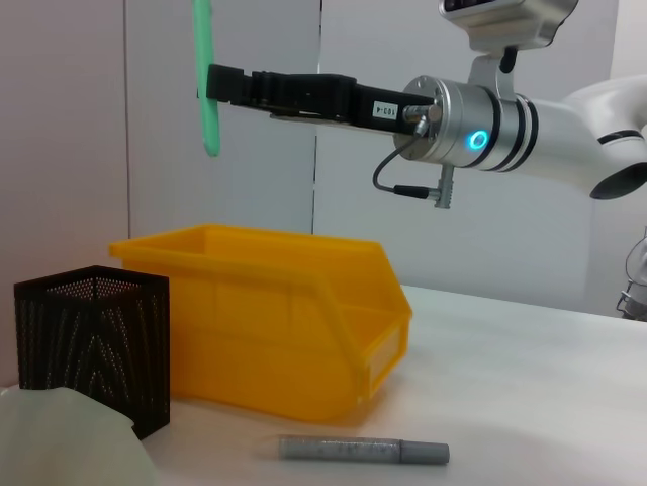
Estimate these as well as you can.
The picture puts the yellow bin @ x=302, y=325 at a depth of 442 millimetres.
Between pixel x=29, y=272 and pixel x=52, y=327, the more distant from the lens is pixel x=29, y=272.
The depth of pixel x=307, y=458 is 412 millimetres.
